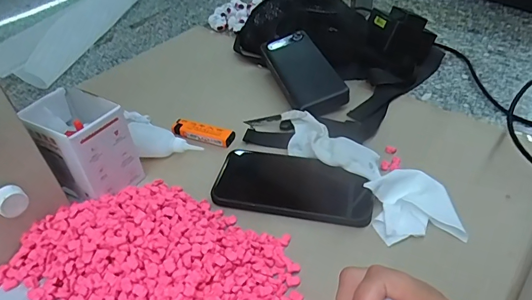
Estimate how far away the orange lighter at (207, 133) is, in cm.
50.0
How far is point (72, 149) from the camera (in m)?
0.389
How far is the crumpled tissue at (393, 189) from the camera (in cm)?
42.6
